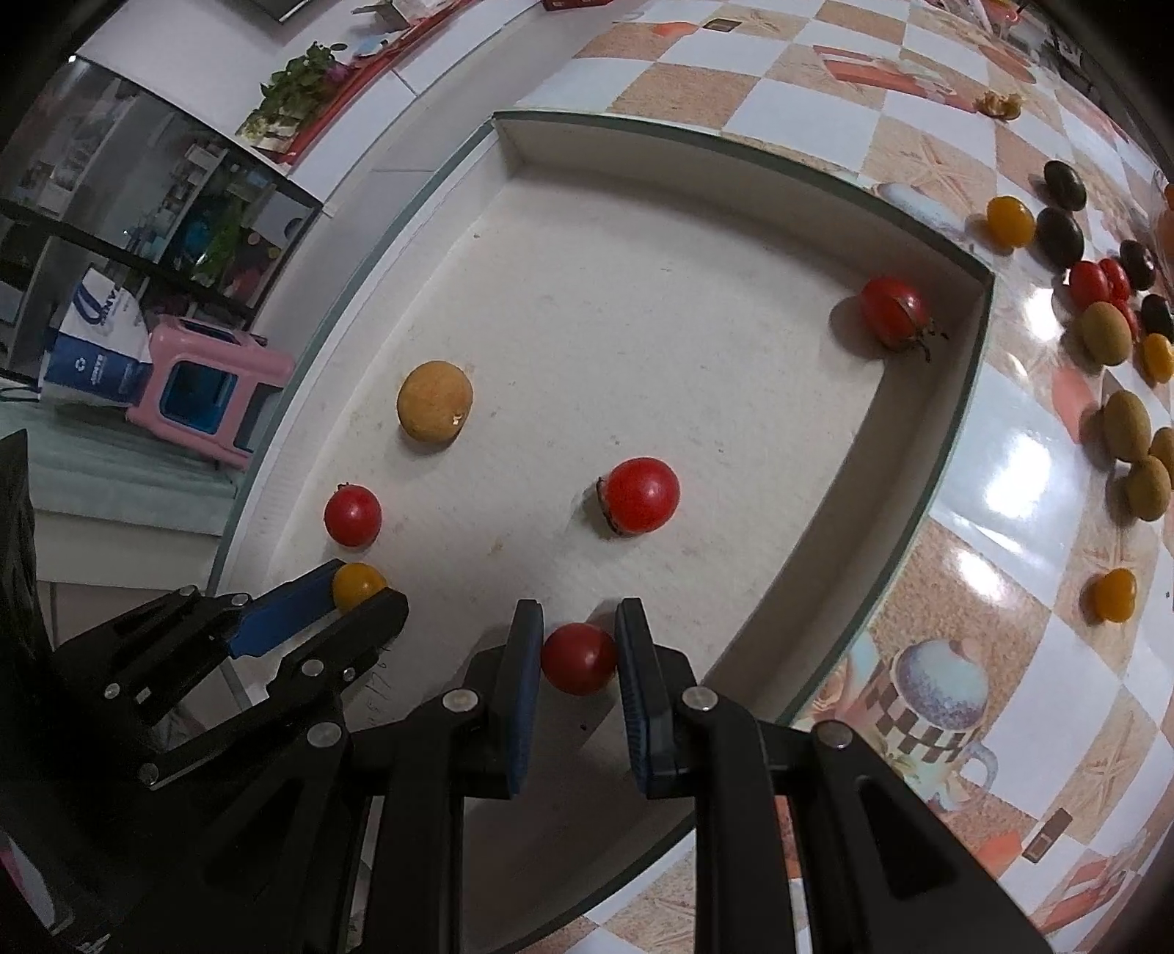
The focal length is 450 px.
Input: Which direction, right or left in the image, do you nudge the yellow cherry tomato at (x=356, y=581) to move it farther from the glossy round red cherry tomato at (x=642, y=492)?
Output: Left.
Input: Suppose wrapping paper unrolled sideways across the frame reached the glossy round red cherry tomato at (x=642, y=492) first and the yellow cherry tomato at (x=356, y=581) second. Which edge, right or left, did it start at?
Output: Right.
